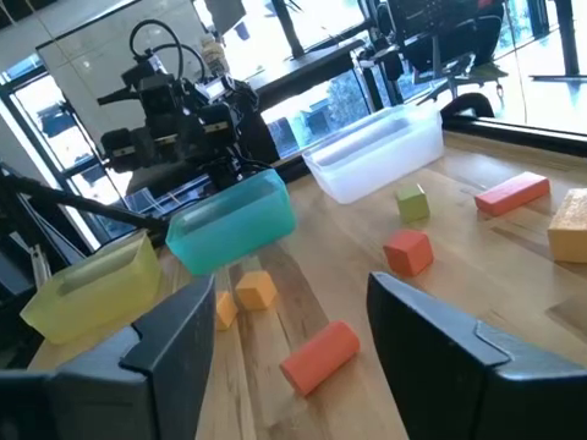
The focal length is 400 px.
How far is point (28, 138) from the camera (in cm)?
325.0
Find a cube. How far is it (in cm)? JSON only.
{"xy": [583, 220], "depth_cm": 29.8}
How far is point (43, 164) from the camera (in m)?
3.346
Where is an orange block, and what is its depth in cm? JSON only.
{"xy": [330, 348], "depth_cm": 30.7}
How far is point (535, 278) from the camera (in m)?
0.311
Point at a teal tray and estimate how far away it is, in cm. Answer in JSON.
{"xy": [221, 227], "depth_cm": 55.1}
